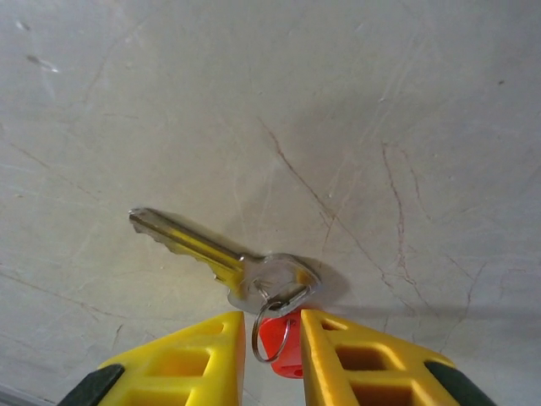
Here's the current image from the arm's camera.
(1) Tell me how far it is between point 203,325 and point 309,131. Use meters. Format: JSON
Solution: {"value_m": 0.053}
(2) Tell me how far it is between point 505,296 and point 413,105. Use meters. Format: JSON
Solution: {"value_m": 0.075}
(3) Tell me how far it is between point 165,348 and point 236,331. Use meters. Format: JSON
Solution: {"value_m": 0.017}
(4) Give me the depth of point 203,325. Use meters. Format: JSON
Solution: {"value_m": 0.082}
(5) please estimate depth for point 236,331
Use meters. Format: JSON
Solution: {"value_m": 0.079}
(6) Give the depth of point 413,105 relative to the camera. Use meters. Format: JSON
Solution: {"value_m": 0.057}
